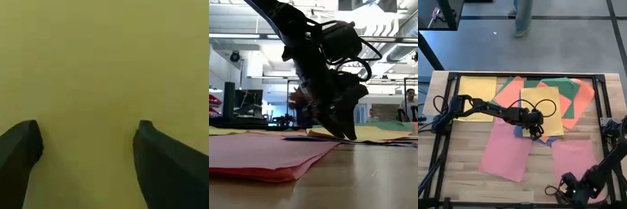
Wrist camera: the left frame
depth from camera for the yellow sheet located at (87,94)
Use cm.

11.5

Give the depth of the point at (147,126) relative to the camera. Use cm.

10.7

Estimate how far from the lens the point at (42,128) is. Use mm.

113

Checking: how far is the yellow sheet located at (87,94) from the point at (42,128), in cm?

2.2

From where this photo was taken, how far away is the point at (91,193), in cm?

11.6

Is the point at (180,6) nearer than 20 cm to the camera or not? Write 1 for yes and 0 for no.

1

